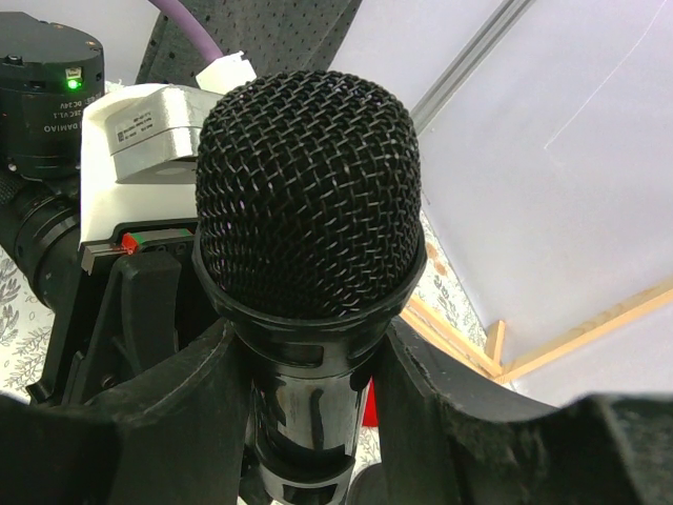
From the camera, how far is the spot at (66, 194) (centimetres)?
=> 20.4 centimetres
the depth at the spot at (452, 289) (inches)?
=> 30.6 inches
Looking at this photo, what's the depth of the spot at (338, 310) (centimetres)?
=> 8.6 centimetres
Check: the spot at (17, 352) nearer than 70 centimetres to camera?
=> yes
